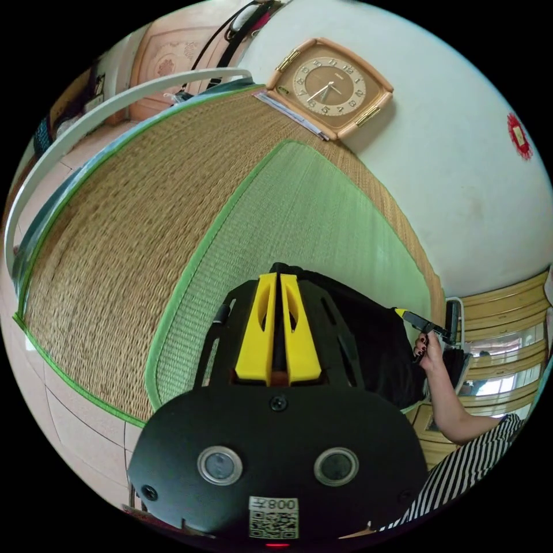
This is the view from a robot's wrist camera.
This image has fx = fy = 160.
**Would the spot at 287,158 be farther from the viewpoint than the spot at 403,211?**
no

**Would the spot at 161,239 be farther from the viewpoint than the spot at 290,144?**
no

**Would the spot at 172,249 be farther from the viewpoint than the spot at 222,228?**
no

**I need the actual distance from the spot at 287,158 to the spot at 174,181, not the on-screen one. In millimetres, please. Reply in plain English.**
The Euclidean distance from the spot at 287,158 to the spot at 174,181 measures 298 mm.

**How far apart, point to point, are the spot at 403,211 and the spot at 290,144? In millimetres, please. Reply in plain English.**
distance from the spot at 403,211 to the spot at 290,144 is roughly 846 mm

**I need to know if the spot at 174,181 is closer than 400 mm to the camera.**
yes

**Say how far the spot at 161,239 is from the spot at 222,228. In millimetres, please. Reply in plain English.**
The straight-line distance between the spot at 161,239 and the spot at 222,228 is 97 mm.

